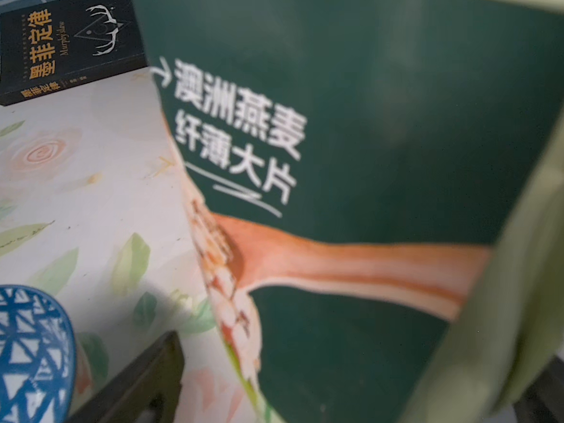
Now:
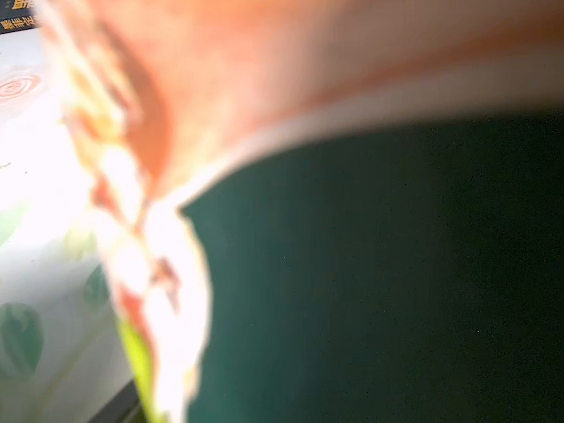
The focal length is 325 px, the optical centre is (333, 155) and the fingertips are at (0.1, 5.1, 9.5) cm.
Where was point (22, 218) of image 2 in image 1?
[74, 267]
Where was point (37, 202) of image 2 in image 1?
[83, 252]
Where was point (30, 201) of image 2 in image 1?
[77, 251]
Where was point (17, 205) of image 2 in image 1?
[67, 255]
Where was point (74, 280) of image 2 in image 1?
[124, 310]
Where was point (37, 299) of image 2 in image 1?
[98, 327]
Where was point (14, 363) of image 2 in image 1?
[89, 374]
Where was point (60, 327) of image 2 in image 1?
[119, 346]
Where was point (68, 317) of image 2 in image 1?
[124, 337]
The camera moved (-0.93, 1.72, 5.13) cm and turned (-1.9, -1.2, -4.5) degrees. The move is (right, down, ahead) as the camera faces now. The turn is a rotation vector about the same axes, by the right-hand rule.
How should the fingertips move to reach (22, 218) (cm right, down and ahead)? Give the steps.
Same point in image 1: (74, 267)
Lens distortion: small
With the camera's turn undone = (74, 267) rotated by (1.9, 1.2, 4.5) degrees = (80, 234)
Disparity in x = 80 − 22 = 58 px
Pixels from centre = 80 − 333 = -253 px
Depth = (focal length × move right − pixels from centre × move ahead) / disparity = (325 × (-0.93) − (-253) × 5.13) / 58 = (-302.25 − (-1297.89)) / 58 = 995.64 / 58 = 17.2 cm
Right of the camera ≈ -16.5 cm
Down from the camera ≈ 3.1 cm
Offset = (right, down, depth) − fingertips = (-16.5, 3.1, 17.2) − (0.1, 5.1, 9.5) = (-16.6, -2.0, 7.7) cm
Between the fingers? no
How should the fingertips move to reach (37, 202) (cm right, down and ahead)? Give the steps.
Same point in image 1: (83, 252)
Lens distortion: small
With the camera's turn undone = (83, 252) rotated by (1.9, 1.2, 4.5) degrees = (89, 220)
Disparity in x = 89 − 37 = 52 px
Pixels from centre = 89 − 333 = -244 px
Depth = (focal length × move right − pixels from centre × move ahead) / disparity = (325 × (-0.93) − (-244) × 5.13) / 52 = (-302.25 − (-1251.72)) / 52 = 949.47 / 52 = 18.3 cm
Right of the camera ≈ -16.8 cm
Down from the camera ≈ 2.5 cm
Offset = (right, down, depth) − fingertips = (-16.8, 2.5, 18.3) − (0.1, 5.1, 9.5) = (-16.9, -2.6, 8.8) cm
Between the fingers? no
